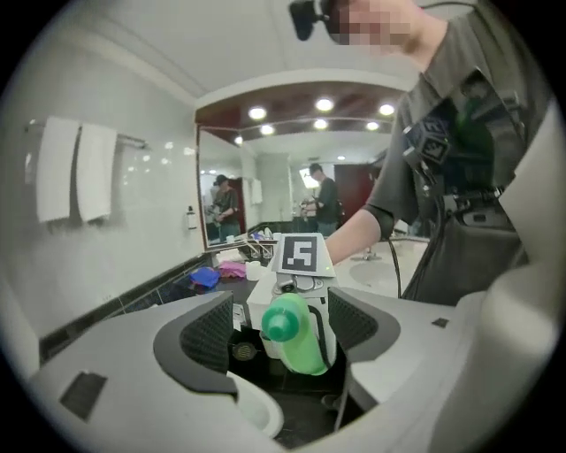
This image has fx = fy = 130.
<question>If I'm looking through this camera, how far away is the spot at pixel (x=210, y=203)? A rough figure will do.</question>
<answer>103 cm</answer>
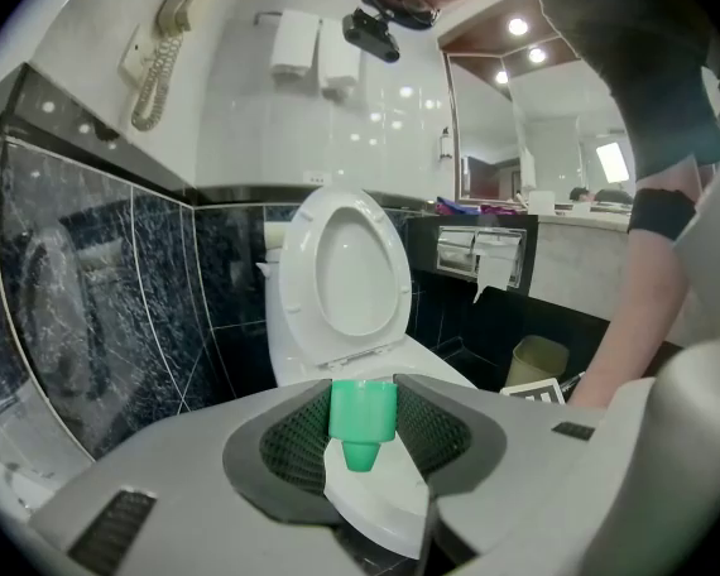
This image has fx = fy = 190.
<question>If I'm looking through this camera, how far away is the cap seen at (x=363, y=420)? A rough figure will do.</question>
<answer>9 cm</answer>
